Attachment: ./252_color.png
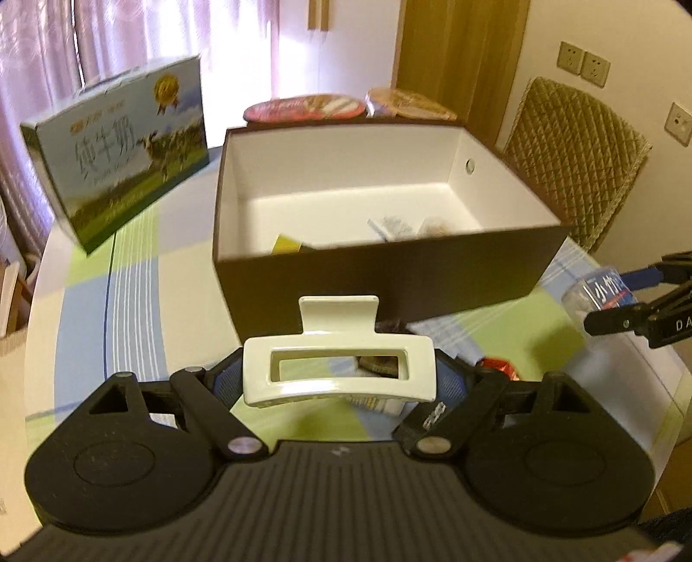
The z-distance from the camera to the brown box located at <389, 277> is 25.1 centimeters.
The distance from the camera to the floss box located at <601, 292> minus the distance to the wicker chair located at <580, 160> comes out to -48.0 centimeters.
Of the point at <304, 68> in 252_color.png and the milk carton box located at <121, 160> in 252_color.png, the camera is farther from the point at <304, 68> in 252_color.png.
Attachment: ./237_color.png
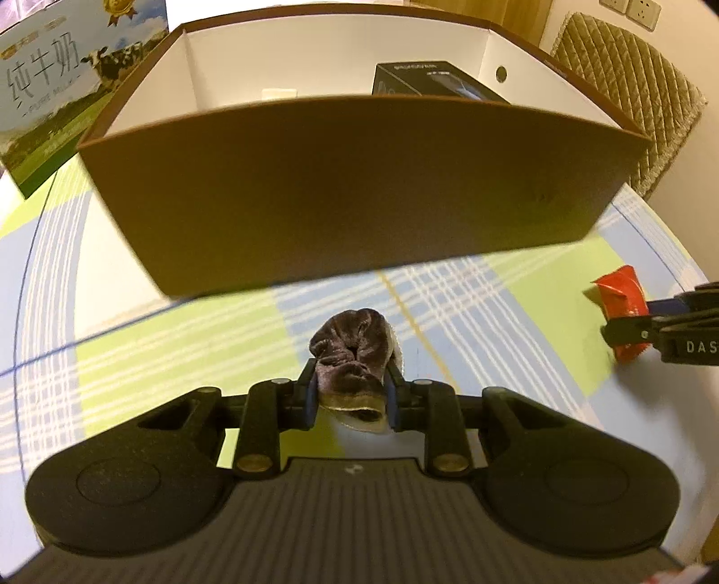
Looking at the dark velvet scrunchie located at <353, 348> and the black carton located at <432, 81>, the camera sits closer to the dark velvet scrunchie.
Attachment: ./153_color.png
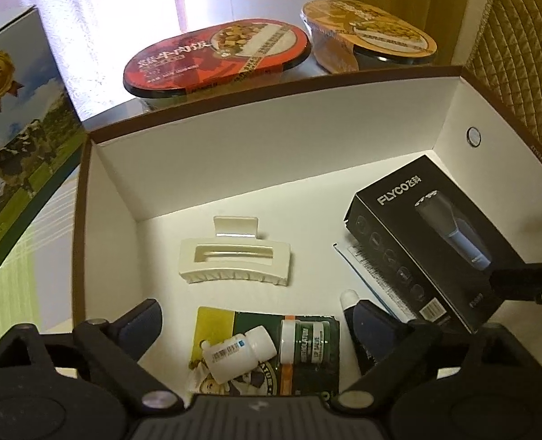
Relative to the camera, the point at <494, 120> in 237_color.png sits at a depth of 12.7 centimeters.
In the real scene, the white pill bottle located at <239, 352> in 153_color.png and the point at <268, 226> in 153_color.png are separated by 12.3 centimeters, point to point.
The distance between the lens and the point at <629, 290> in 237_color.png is 18.1 centimeters.
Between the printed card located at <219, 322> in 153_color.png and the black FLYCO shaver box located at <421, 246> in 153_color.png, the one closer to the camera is the black FLYCO shaver box.
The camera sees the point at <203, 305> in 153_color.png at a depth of 25.8 centimeters.
